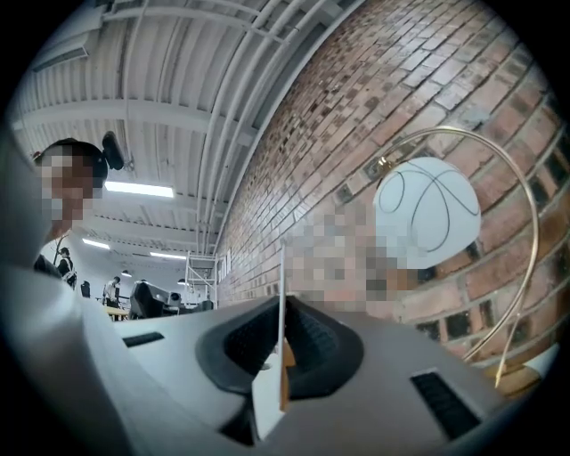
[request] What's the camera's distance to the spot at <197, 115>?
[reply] 115.4 centimeters, roughly.
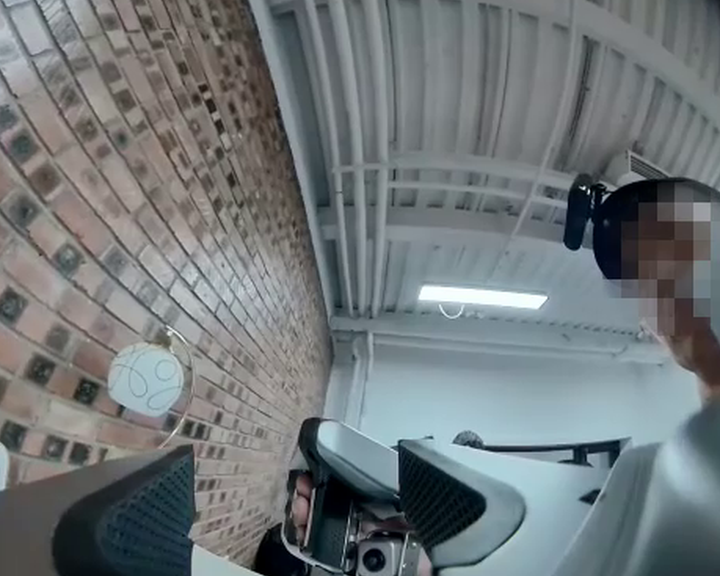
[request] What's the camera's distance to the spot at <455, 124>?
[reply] 161.3 centimeters, roughly.
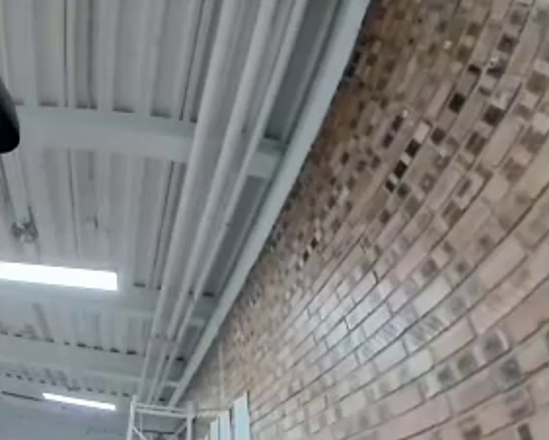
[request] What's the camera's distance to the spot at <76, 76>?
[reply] 153.3 centimeters, roughly.
